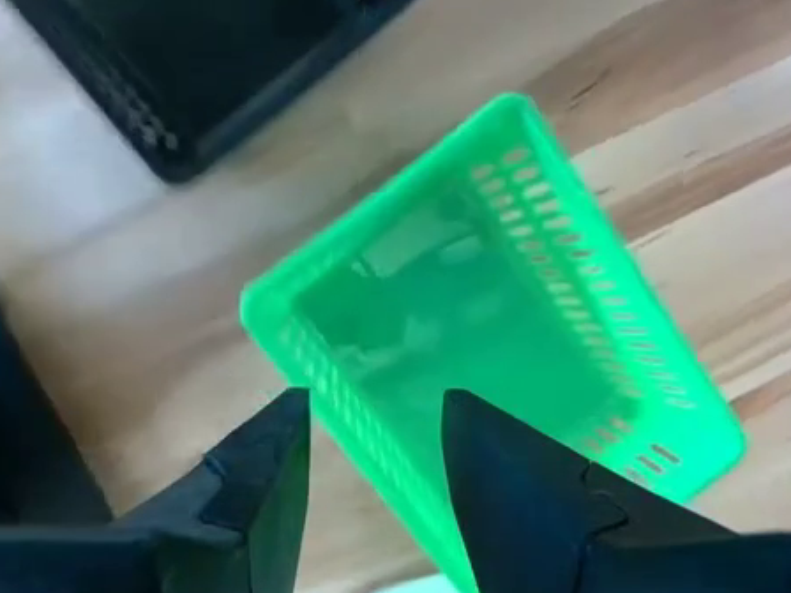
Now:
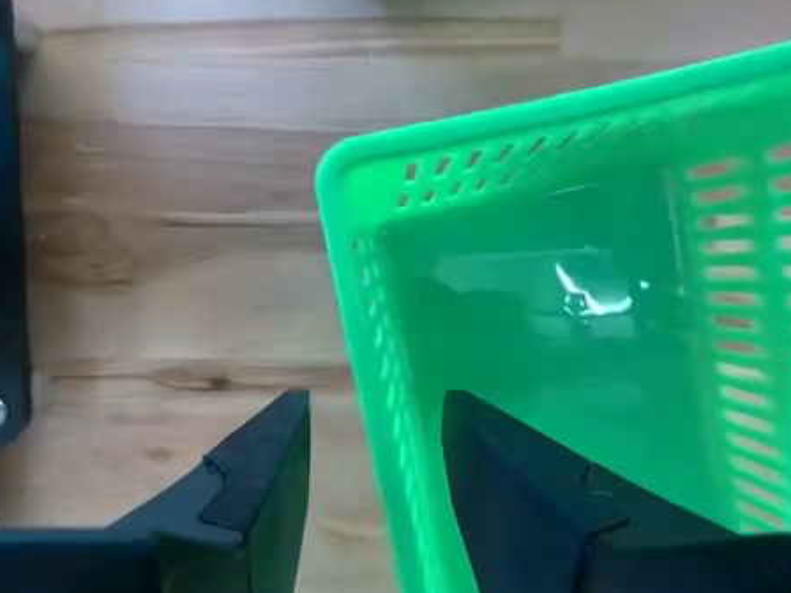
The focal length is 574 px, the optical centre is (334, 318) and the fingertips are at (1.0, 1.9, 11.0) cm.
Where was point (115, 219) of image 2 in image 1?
[113, 382]
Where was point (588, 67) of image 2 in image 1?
[377, 133]
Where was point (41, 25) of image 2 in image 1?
[0, 275]
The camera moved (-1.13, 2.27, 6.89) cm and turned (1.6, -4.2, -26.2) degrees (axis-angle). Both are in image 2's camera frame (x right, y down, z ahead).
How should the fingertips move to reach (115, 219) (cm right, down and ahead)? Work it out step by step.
Match in image 1: (113, 382)
Lens distortion: small
Corrected for the turn = (113, 382) rotated by (-1.6, 4.2, 26.2) degrees = (150, 303)
Shift in y = 303 - 219 = 84 px
Pixels from centre = 303 - 318 = -15 px
Depth = (focal length * move down - pixels from centre * move ahead) / shift = (574 * 2.27 - (-15) * 6.89) / 84 = (1302.98 - (-103.35)) / 84 = 1406.33 / 84 = 16.7 cm
Right of the camera = (x - centre x) * depth / focal length = (115 - 334) * 16.7 / 574 = -6.4 cm
Down from the camera = (y - centre y) * depth / focal length = (219 - 318) * 16.7 / 574 = -2.9 cm
Offset = (right, down, depth) - fingertips = (-6.4, -2.9, 16.7) - (1.0, 1.9, 11.0) = (-7.4, -4.8, 5.7) cm
If I closed now, would that point be between the fingertips? no
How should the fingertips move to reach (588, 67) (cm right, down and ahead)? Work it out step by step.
Match in image 1: (377, 133)
Lens distortion: small
Corrected for the turn = (377, 133) rotated by (-1.6, 4.2, 26.2) degrees = (492, 195)
Shift in y = 195 - 67 = 128 px
Pixels from centre = 195 - 318 = -123 px
Depth = (focal length * move down - pixels from centre * move ahead) / shift = (574 * 2.27 - (-123) * 6.89) / 128 = (1302.98 - (-847.47)) / 128 = 2150.45 / 128 = 16.8 cm
Right of the camera = (x - centre x) * depth / focal length = (588 - 334) * 16.8 / 574 = 7.4 cm
Down from the camera = (y - centre y) * depth / focal length = (67 - 318) * 16.8 / 574 = -7.3 cm
Offset = (right, down, depth) - fingertips = (7.4, -7.3, 16.8) - (1.0, 1.9, 11.0) = (6.4, -9.2, 5.8) cm
If I closed now, would that point be between the fingertips? no
